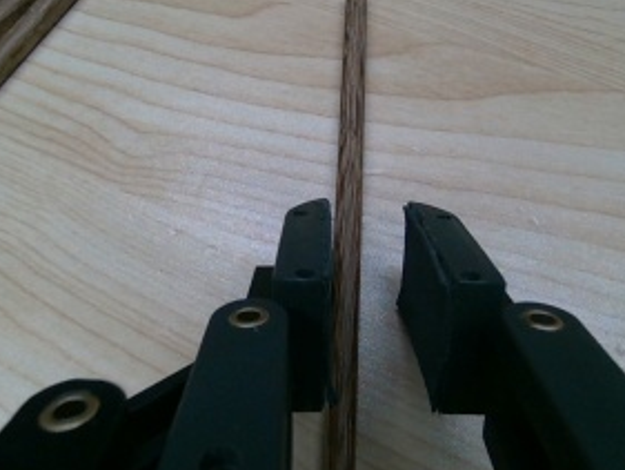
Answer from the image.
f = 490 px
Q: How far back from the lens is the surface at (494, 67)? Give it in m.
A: About 0.145 metres from the camera.
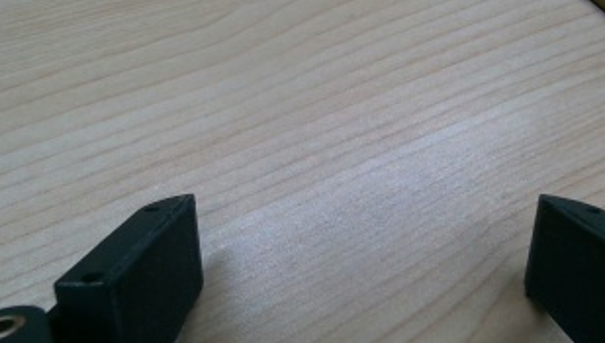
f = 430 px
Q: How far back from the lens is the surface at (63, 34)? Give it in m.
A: About 0.149 metres from the camera.
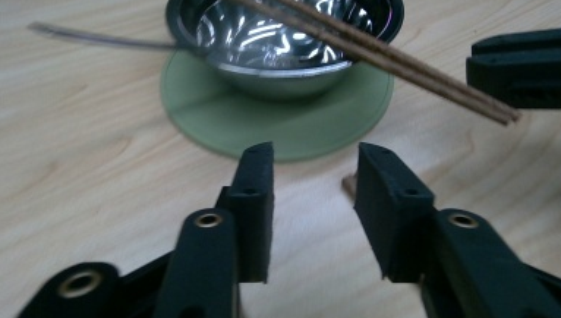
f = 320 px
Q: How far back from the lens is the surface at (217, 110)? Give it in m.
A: About 0.200 metres from the camera.
